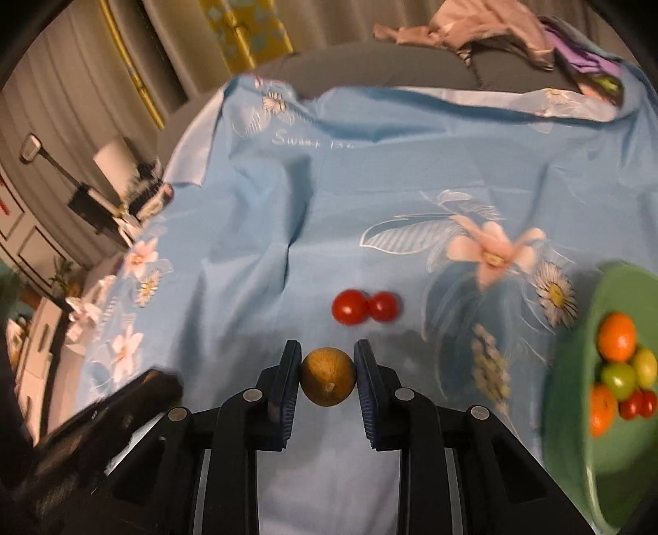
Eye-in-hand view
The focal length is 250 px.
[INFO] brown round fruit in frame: yes
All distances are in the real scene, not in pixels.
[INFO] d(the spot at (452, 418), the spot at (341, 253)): 188 mm
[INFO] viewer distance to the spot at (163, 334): 274 mm
